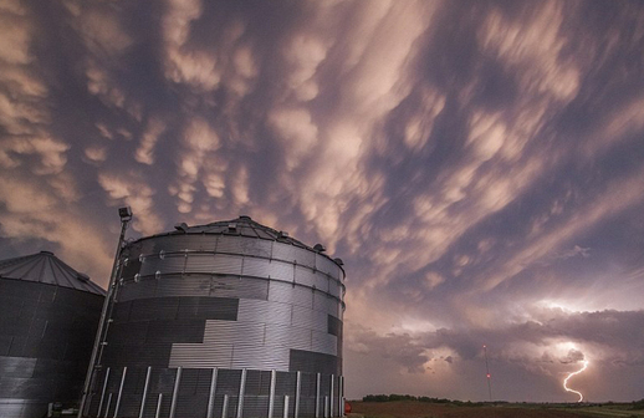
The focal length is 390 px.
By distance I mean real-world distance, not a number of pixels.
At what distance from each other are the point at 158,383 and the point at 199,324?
535 cm

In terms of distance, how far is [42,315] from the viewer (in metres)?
37.4

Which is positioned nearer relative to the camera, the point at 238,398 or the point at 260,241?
the point at 238,398

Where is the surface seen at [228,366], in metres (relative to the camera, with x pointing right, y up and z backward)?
(-7.68, -13.10, -32.65)

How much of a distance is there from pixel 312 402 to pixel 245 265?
13.9m

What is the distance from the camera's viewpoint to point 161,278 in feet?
121

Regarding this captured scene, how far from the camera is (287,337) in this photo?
35.8 meters

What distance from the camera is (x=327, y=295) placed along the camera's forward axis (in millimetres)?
41309

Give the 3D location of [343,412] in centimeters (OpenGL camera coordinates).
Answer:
(241, -2215, -4172)

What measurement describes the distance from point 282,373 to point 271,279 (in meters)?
8.47

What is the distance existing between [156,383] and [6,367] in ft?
43.3

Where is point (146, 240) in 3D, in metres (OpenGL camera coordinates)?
(-17.28, -3.30, -40.16)

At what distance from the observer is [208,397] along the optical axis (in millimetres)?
31411

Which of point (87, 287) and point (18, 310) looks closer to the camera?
point (18, 310)

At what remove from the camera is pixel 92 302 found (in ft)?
136

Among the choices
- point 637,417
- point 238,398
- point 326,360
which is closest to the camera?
point 238,398

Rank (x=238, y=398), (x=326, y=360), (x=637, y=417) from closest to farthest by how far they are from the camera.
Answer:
(x=238, y=398) → (x=326, y=360) → (x=637, y=417)

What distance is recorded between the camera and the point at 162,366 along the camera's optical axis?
107 ft

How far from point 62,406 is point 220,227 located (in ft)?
69.4

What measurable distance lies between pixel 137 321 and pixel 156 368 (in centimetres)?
511

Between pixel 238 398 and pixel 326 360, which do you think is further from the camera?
pixel 326 360

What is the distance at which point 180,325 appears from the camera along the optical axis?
34076mm

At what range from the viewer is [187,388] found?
31.7 meters
